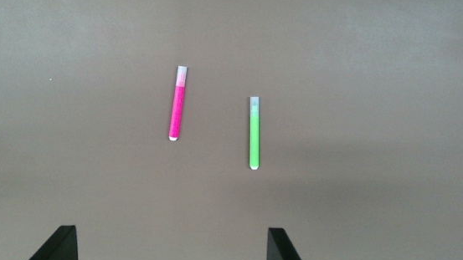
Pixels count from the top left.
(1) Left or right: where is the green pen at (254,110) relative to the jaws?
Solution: I'd say right.
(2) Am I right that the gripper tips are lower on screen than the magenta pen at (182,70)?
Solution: Yes.
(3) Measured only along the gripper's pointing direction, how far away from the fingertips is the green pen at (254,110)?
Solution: Roughly 42.0 cm.
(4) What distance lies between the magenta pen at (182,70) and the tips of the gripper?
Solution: Close to 43.1 cm.
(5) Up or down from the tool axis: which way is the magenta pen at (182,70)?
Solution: The gripper should go up.
